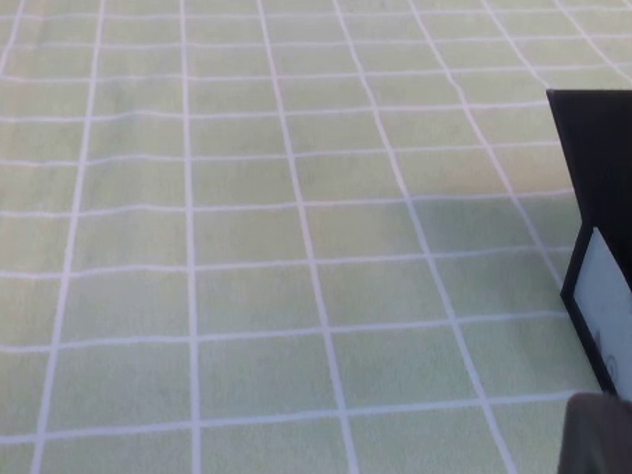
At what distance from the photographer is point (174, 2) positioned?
0.554m

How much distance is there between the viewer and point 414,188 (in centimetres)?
40.2

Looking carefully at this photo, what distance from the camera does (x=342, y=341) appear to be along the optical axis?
0.320 meters

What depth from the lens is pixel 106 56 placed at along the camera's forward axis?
1.614 ft

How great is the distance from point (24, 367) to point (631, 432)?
25.1 cm

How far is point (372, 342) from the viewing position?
32.0 centimetres

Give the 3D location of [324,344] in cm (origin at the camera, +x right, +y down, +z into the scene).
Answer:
(0.3, 4.1, 31.8)

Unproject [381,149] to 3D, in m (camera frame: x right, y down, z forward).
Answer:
(0.033, -0.044, 0.428)

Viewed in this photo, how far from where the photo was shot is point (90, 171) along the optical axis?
0.401 m

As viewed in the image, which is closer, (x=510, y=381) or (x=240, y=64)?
(x=510, y=381)

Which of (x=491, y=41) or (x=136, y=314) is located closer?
(x=136, y=314)

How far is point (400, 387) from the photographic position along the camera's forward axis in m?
0.303

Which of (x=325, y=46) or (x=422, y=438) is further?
(x=325, y=46)

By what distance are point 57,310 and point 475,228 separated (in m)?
0.184

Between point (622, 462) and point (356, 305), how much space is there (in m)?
0.246

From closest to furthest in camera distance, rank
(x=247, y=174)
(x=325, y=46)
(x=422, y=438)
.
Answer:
(x=422, y=438), (x=247, y=174), (x=325, y=46)

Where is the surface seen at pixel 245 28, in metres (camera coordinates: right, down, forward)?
(-0.044, -0.129, 0.529)

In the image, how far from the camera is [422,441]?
284mm

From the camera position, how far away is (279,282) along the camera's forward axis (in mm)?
344

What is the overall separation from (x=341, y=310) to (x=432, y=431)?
0.067 metres

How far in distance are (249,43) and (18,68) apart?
0.437 feet

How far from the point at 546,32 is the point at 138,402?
0.375 metres

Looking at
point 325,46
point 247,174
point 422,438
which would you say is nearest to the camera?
point 422,438
